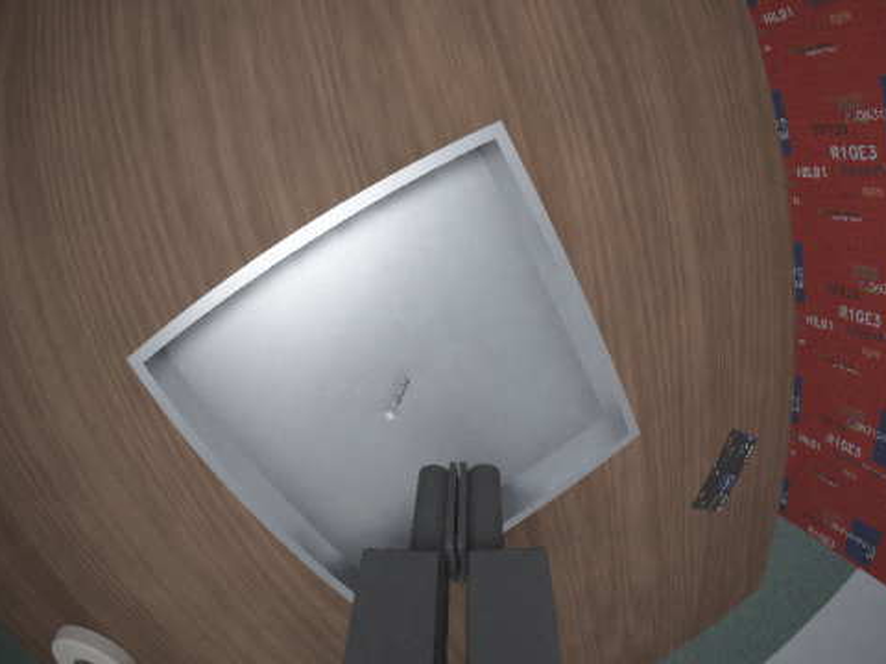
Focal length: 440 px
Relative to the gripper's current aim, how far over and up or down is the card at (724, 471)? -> 24.2 centimetres to the right, 18.7 centimetres down.
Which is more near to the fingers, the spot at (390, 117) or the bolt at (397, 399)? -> The bolt at (397, 399).
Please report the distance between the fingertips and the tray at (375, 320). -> 11.7 centimetres.
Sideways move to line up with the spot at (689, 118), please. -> 16.0 centimetres to the right.
